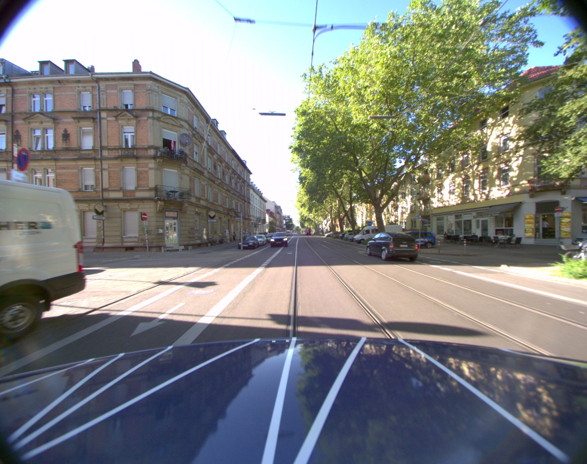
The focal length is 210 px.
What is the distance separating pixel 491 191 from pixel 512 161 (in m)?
3.34

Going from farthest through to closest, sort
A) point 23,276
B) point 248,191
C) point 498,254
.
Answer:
point 248,191
point 498,254
point 23,276

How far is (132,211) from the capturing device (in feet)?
59.9

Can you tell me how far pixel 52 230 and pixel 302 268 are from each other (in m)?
7.61

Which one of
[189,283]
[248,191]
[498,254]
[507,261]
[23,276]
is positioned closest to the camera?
[23,276]

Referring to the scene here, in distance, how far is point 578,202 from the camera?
57.6ft

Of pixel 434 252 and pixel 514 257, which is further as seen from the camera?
pixel 434 252

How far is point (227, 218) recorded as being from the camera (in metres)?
31.3

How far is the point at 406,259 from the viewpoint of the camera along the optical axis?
9.49m

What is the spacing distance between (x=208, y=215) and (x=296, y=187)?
33733 mm

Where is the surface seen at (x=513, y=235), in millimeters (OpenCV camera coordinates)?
(20725, 104, 19552)

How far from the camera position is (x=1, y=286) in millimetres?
3016

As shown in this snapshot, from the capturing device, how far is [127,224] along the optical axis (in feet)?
60.0

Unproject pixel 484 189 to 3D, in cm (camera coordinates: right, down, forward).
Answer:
(2193, -512, 2378)

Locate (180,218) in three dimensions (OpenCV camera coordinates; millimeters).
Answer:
(-10706, -1458, 19397)

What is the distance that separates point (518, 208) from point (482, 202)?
13.3 ft

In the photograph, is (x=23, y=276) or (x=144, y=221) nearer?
(x=23, y=276)

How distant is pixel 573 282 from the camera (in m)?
6.45

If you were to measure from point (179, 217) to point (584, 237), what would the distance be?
32.0m

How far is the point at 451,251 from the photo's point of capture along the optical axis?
16.5m

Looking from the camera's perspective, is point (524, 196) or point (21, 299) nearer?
point (21, 299)

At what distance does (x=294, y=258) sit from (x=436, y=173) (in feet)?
99.3

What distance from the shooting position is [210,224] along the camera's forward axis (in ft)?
85.3
